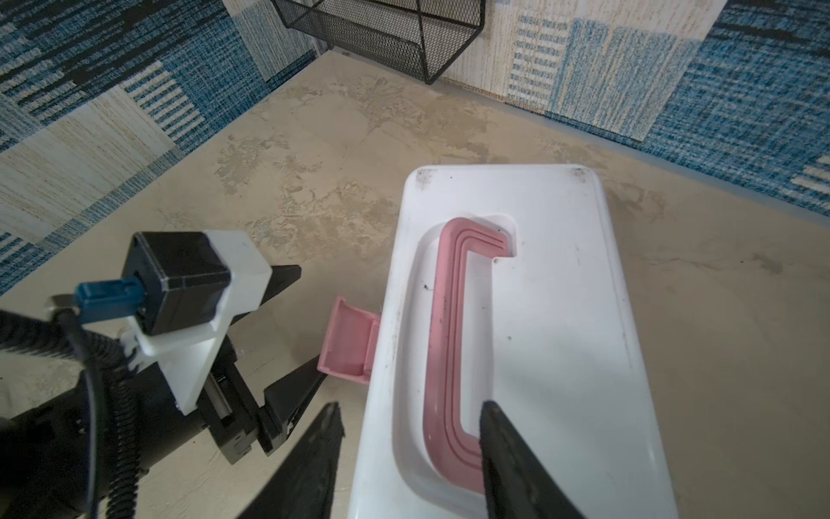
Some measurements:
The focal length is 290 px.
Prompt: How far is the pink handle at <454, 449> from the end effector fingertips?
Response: Looks like 0.049 meters.

